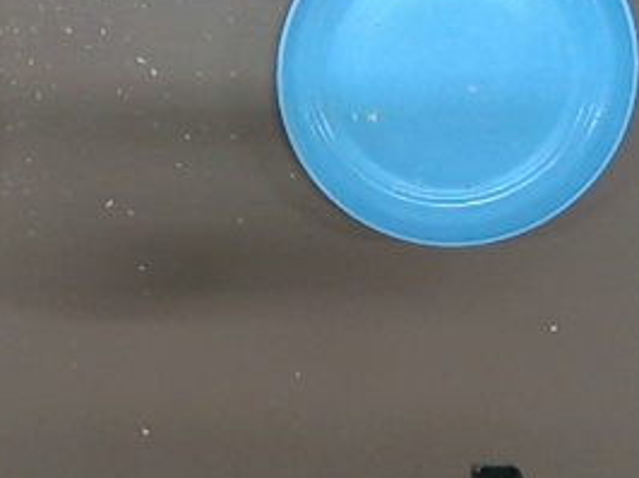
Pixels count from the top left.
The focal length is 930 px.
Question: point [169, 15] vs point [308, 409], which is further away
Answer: point [308, 409]

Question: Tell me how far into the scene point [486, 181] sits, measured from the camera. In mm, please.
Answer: about 552 mm

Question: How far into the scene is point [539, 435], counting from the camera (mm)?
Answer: about 619 mm

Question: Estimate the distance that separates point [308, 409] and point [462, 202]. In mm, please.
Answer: about 168 mm

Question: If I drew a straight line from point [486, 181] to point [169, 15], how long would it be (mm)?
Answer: about 208 mm

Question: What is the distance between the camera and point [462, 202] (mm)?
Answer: about 553 mm

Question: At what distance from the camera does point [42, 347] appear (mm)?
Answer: about 592 mm

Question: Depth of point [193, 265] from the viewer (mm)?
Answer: about 576 mm

